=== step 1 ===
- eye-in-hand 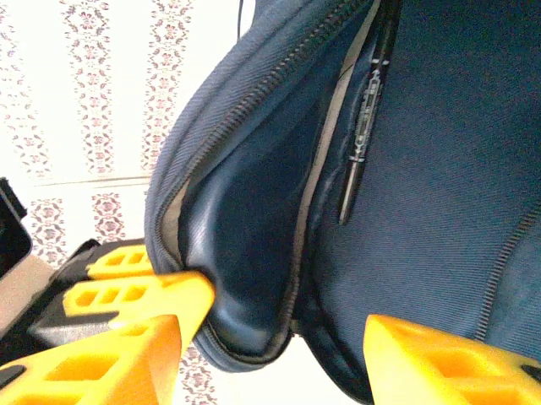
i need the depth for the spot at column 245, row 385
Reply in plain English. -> The camera is 67.6cm from the spot at column 245, row 385.
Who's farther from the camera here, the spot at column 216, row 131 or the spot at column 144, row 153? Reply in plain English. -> The more distant is the spot at column 144, row 153.
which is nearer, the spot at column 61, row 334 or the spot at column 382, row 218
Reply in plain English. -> That would be the spot at column 61, row 334.
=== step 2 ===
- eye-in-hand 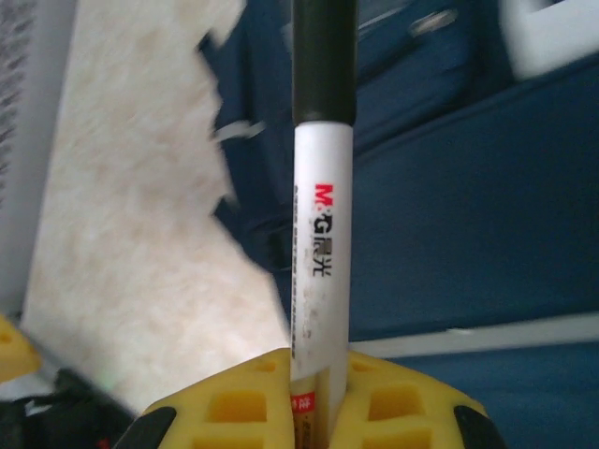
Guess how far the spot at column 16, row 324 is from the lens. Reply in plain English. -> It's roughly 60.6cm from the lens.
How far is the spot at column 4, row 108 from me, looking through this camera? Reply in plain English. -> Roughly 57.7cm.
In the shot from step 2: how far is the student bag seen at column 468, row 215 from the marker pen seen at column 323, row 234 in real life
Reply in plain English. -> Looks like 13.3cm.
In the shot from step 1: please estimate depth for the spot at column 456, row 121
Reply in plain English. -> It's 15.4cm away.
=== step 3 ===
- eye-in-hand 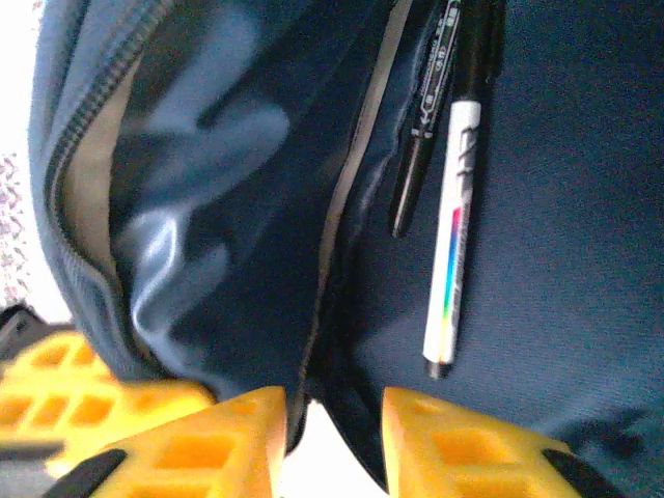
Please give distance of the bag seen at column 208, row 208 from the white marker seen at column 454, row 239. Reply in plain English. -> About 9.0cm.
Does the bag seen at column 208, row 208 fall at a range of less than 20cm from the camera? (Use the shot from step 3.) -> Yes.
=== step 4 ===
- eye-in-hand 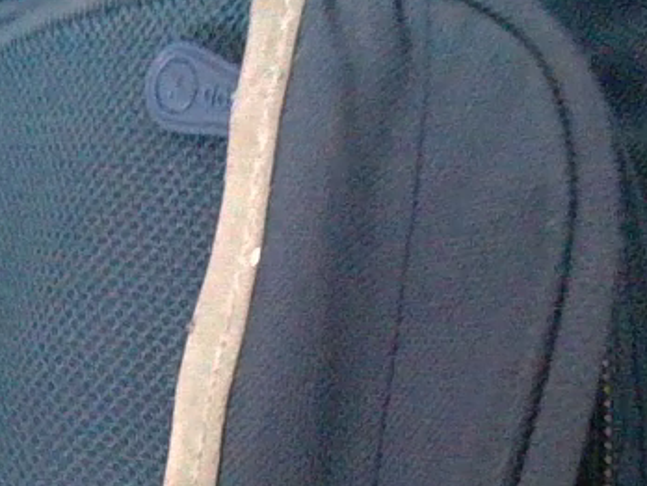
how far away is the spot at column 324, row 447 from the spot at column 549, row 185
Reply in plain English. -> Straight line: 4.1cm.
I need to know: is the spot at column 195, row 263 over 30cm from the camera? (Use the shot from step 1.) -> No.
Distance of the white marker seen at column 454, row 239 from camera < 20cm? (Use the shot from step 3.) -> Yes.
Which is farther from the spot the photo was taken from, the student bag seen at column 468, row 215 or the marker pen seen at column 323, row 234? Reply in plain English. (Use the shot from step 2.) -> It would be the student bag.
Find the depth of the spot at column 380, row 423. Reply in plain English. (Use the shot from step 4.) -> Roughly 8.6cm.
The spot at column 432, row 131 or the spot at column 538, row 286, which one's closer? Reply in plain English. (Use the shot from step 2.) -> It's the spot at column 538, row 286.
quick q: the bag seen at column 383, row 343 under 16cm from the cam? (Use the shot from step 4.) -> Yes.
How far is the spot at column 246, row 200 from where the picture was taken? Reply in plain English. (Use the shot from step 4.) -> Around 9.9cm.
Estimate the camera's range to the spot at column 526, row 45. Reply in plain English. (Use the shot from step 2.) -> I'd estimate 17.1cm.
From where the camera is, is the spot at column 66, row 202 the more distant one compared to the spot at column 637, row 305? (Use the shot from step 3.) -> No.
